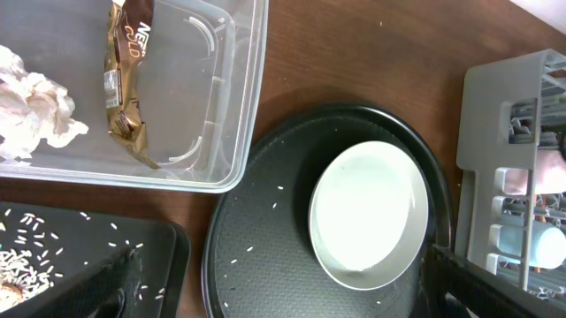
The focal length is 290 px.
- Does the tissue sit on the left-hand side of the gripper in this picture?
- yes
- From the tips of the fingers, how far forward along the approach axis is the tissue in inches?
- 5.3in or so.
